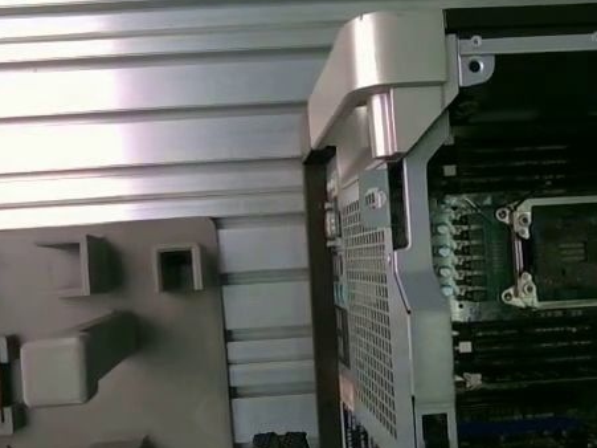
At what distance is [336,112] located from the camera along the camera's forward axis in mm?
247

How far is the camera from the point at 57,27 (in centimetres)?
36.6

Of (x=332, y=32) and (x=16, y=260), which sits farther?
(x=332, y=32)

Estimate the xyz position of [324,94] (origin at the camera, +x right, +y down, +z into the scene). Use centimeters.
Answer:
(1.3, -6.5, 27.0)

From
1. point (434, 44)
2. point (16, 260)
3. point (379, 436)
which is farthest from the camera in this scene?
point (16, 260)

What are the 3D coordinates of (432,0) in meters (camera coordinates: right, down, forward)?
(0.096, -0.162, 0.398)

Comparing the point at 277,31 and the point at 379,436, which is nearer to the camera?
the point at 379,436

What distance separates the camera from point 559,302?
14.60 inches

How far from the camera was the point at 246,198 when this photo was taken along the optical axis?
372mm

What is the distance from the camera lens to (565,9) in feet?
0.725

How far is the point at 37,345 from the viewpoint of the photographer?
21.2 cm

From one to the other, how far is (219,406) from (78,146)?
207mm

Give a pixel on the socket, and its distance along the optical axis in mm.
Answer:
(565, 249), 373 mm

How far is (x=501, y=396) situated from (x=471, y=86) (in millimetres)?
231

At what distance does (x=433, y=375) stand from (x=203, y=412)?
0.202m

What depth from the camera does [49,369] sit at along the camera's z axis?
211 millimetres

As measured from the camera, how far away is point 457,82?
21.7cm

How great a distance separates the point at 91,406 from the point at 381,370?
0.693 feet
